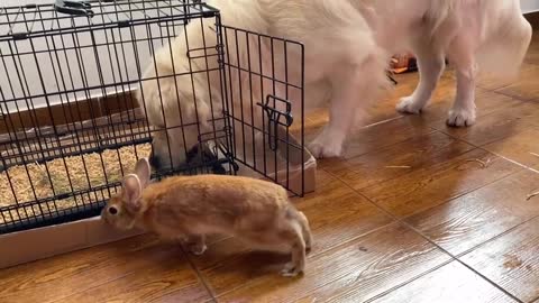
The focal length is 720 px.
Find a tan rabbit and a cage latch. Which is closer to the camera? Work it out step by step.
Tan rabbit: at (211, 212), depth ≈ 110.5 cm
Cage latch: at (276, 118), depth ≈ 124.4 cm
Comparison: 110.5 < 124.4
Answer: tan rabbit
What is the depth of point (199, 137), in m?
1.345
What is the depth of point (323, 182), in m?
1.384
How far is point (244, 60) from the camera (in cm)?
136.6
